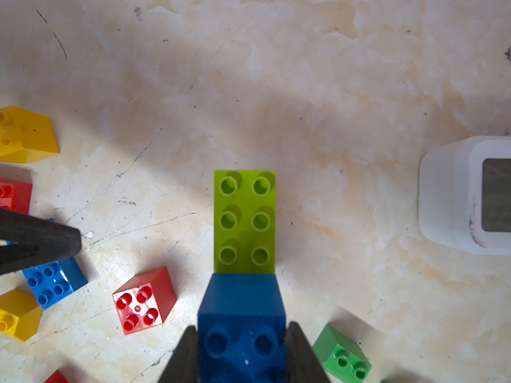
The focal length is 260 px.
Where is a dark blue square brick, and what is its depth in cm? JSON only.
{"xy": [241, 338], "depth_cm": 8.9}
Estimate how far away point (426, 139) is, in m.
0.219
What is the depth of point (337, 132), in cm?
22.2
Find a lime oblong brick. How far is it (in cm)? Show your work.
Pixel: (244, 221)
Opposite edges: (214, 221), (274, 222)
Size in pixels = √((274 - 214)² + (222 - 221)²) = 60 px
Actual size ≈ 2.9 cm
Depth = focal length · actual size / size in pixels = 260 · 2.9 / 60 = 12.6 cm
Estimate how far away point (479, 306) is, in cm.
22.3
